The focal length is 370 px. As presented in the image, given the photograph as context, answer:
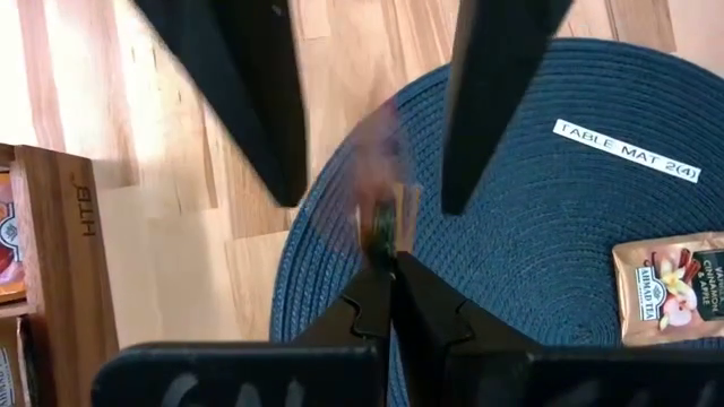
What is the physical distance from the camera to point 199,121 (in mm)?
230

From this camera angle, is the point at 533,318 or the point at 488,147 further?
the point at 533,318

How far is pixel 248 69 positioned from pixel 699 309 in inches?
11.52

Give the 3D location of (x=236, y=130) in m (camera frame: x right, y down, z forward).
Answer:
(-0.024, -0.014, 0.068)

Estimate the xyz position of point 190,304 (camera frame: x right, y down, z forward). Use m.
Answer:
(-0.108, 0.061, 0.227)

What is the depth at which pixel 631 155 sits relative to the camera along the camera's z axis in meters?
0.23

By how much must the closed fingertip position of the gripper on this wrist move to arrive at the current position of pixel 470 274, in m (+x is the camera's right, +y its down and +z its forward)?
(0.056, 0.023, 0.119)

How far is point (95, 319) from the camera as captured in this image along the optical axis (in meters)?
0.21

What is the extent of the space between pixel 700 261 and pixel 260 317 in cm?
27.6

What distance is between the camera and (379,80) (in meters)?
0.23

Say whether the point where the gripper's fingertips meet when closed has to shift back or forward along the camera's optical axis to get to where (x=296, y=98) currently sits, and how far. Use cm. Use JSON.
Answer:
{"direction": "back", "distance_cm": 2.7}

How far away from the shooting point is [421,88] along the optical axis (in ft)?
0.76

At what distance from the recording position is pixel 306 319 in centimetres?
22.6

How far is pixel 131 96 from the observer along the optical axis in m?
0.23

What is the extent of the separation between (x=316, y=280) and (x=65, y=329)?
13.2 centimetres

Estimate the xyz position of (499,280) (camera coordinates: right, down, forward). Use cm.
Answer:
(8.4, 4.7, 22.8)

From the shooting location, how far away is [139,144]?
229 mm

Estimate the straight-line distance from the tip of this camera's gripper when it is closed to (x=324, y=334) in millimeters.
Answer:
52

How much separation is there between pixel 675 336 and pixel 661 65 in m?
0.17

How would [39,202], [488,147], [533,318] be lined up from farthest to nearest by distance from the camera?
[533,318] → [39,202] → [488,147]

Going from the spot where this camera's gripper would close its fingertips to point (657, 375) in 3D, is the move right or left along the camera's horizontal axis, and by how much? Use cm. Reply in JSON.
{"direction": "right", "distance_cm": 1.7}

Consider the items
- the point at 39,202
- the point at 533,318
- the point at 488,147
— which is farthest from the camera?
the point at 533,318

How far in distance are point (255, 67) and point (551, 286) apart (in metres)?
0.23

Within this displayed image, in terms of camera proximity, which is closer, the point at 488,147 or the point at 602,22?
the point at 488,147

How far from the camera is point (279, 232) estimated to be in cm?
22.9

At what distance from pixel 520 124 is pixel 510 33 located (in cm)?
19.8

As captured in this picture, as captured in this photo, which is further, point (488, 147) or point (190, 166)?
point (190, 166)
